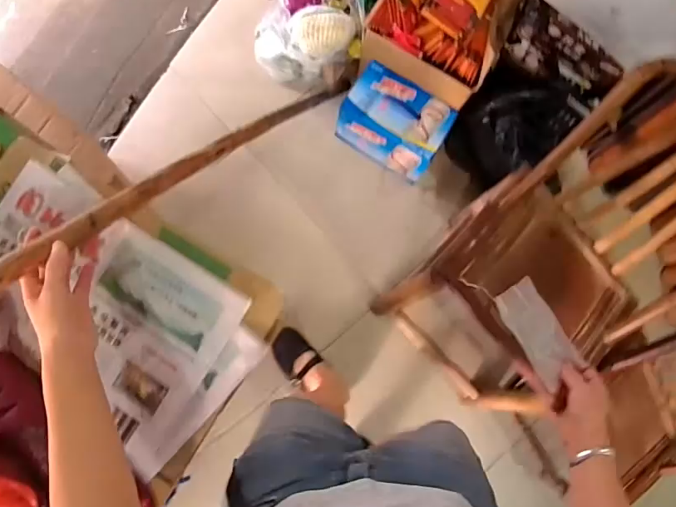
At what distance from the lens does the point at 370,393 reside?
1.28 m

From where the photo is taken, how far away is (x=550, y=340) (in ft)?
2.01

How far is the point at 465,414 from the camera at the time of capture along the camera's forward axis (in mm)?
1325

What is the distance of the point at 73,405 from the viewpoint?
0.38 metres

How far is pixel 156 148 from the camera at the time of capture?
1.38m

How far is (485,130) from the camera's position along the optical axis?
1241mm

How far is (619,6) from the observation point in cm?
99.3

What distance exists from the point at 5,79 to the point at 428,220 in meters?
1.16

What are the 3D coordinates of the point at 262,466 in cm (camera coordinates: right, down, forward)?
(-8.7, 26.5, 59.0)

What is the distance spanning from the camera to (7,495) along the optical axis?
0.46m

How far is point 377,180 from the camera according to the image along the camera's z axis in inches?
56.93

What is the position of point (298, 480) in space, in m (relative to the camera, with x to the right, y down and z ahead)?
(-0.038, 0.258, 0.540)

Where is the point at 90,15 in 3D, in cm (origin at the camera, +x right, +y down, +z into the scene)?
(-82.6, -83.2, 147.4)
